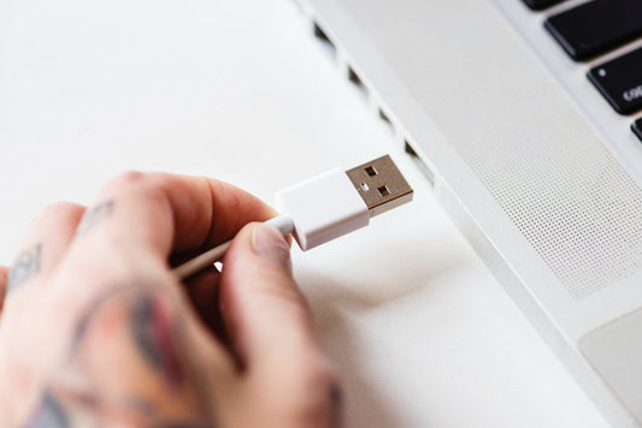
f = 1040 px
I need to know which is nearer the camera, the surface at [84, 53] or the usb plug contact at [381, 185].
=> the usb plug contact at [381, 185]
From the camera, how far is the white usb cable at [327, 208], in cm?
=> about 26.1 cm
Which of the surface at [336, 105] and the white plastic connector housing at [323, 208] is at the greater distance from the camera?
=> the surface at [336, 105]
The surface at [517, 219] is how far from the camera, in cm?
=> about 26.0 cm
